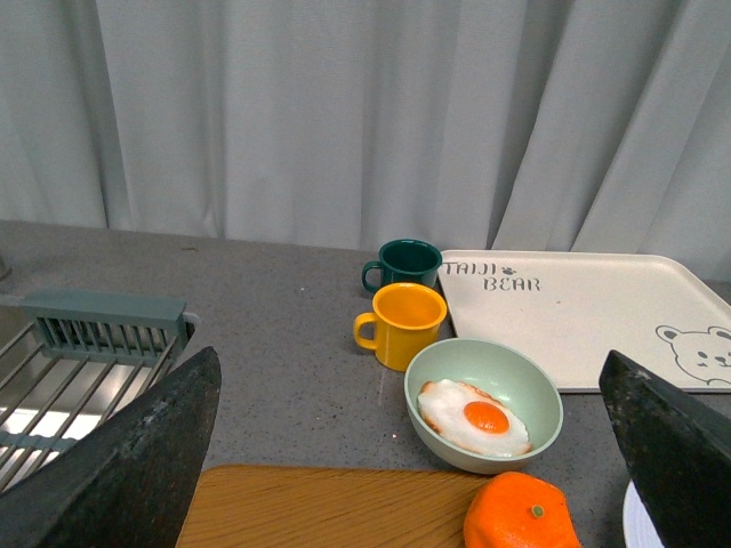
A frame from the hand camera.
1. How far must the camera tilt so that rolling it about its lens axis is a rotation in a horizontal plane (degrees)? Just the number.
57
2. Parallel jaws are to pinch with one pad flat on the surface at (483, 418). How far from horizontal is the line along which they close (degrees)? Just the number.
85
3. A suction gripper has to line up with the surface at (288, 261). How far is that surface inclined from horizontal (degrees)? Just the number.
0
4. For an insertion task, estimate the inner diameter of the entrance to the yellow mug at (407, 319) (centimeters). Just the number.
6.9
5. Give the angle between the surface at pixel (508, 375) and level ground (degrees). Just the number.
64
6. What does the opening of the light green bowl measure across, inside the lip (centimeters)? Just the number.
12.1
